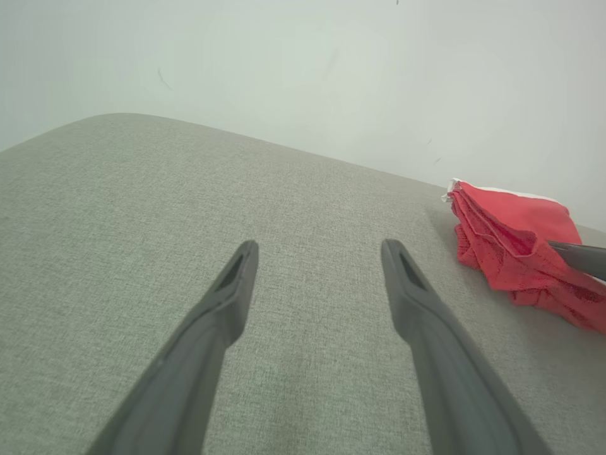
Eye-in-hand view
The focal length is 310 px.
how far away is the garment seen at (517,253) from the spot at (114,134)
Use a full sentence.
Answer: The distance of the spot at (114,134) from the garment seen at (517,253) is about 47.1 cm.
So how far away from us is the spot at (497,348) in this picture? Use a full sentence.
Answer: The camera sees the spot at (497,348) at a depth of 22.7 cm.
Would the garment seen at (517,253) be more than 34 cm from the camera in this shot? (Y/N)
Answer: N
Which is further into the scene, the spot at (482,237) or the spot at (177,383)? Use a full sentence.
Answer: As for the spot at (482,237) and the spot at (177,383), the farther away is the spot at (482,237).
